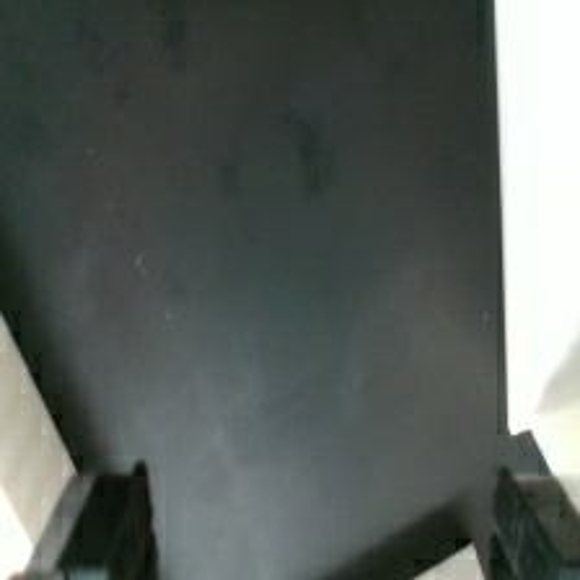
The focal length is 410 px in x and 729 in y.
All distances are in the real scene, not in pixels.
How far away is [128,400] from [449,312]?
0.14 metres

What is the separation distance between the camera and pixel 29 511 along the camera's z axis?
15.8cm

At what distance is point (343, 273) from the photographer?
161mm

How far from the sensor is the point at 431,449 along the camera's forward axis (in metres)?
0.18

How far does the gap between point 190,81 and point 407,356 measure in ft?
0.34

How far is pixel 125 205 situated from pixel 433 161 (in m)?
0.12

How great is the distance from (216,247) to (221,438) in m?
0.05

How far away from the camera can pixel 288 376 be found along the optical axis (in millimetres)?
172

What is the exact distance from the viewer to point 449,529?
0.19m

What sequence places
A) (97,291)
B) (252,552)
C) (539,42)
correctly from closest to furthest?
1. (539,42)
2. (97,291)
3. (252,552)

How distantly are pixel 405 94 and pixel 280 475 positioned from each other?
0.10 meters

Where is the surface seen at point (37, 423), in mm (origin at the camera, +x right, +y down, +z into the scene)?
(-105, 32, 168)

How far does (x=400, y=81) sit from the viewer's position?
0.471ft

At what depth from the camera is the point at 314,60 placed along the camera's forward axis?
0.14 m

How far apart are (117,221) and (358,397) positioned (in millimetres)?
104

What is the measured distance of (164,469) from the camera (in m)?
0.18

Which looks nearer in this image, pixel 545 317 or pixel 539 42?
pixel 539 42

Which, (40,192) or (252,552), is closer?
(40,192)

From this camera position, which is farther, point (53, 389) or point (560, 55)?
point (53, 389)

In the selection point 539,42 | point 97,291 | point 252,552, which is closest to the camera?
point 539,42

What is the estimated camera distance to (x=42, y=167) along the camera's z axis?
15.0 cm

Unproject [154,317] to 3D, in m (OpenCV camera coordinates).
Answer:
(-0.057, 0.007, 0.165)

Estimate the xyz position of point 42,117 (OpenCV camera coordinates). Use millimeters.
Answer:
(-90, -34, 146)
